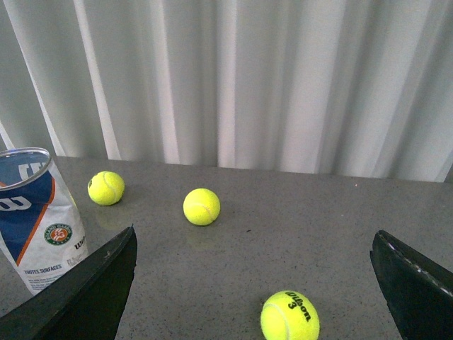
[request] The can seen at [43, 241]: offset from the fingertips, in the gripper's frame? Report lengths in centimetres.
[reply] You'd move 20.9 cm left, 14.7 cm down and 15.1 cm forward.
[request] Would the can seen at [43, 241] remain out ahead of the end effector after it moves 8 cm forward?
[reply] yes
